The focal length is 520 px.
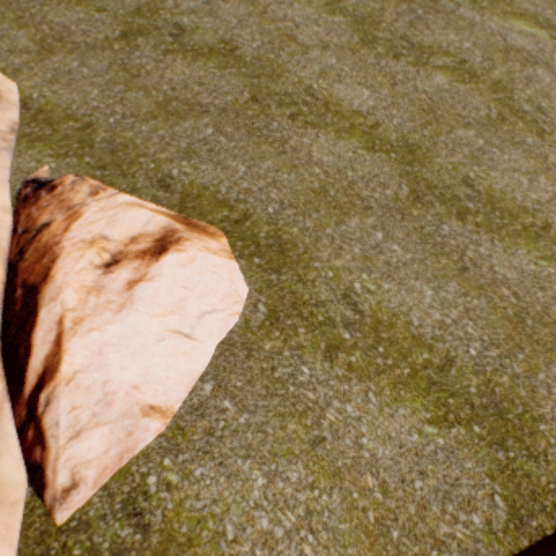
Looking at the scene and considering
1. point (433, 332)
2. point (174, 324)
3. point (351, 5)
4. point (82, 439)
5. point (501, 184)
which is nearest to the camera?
point (82, 439)

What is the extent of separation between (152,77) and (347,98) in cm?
314

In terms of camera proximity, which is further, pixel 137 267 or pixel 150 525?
pixel 137 267

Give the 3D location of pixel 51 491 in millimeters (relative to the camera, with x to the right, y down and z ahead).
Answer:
(-1795, 1730, 4195)

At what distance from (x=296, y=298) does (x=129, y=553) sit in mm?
2987

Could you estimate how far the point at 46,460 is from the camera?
436 centimetres

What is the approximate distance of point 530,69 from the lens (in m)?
10.3

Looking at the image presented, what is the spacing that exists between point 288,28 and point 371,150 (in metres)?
3.81

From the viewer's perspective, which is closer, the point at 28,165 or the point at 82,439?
the point at 82,439

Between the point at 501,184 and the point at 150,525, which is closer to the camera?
the point at 150,525

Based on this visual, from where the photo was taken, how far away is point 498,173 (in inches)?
310

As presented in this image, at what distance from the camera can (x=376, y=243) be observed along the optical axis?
21.6ft

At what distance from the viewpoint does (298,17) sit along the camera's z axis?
1070 cm

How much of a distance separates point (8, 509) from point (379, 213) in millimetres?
5215

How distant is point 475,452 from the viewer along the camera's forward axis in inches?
189

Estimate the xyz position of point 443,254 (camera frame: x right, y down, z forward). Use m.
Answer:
(2.13, -0.28, 6.53)

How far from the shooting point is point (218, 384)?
16.2 feet

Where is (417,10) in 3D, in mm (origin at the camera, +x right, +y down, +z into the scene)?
(2990, -5537, 11431)

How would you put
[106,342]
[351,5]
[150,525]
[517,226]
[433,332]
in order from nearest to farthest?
[150,525]
[106,342]
[433,332]
[517,226]
[351,5]

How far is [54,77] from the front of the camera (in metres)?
9.14

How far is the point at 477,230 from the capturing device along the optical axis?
6922 millimetres

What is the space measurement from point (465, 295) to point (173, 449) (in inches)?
150

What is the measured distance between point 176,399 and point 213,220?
102 inches
